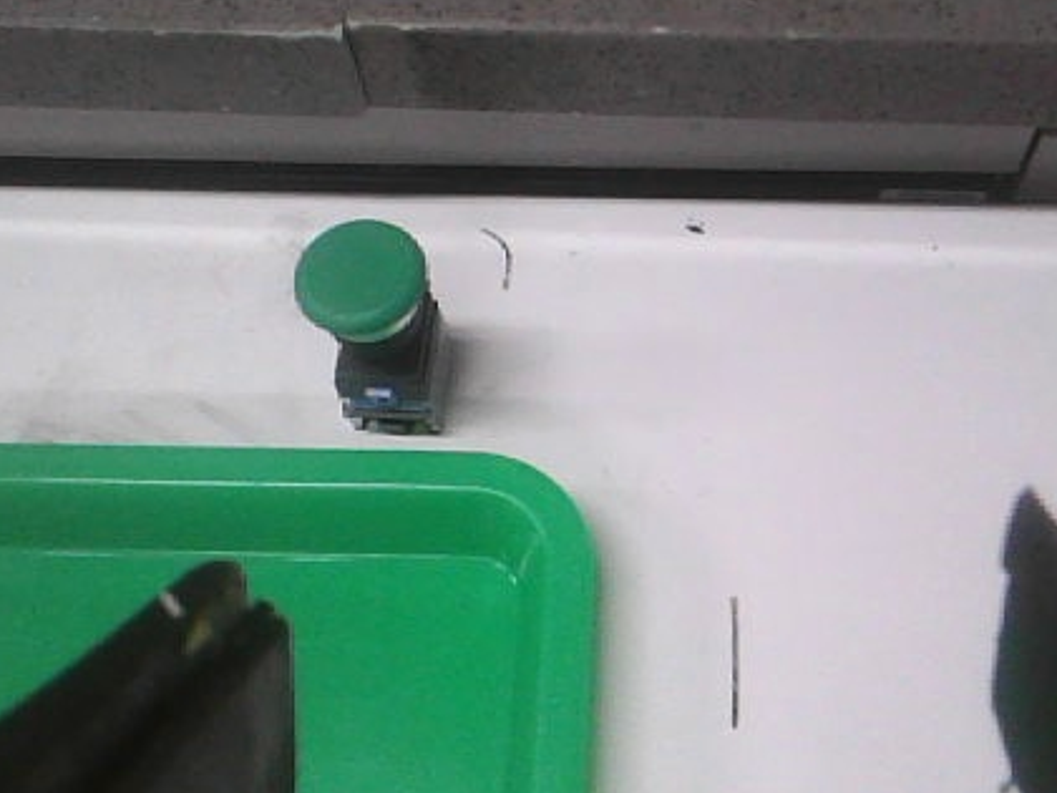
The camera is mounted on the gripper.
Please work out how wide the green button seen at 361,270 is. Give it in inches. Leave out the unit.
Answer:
1.4
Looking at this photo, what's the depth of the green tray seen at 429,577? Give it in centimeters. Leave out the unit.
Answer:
38.1
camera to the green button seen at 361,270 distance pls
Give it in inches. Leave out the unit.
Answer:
13.9
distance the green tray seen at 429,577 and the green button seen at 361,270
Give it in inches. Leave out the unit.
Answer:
3.9
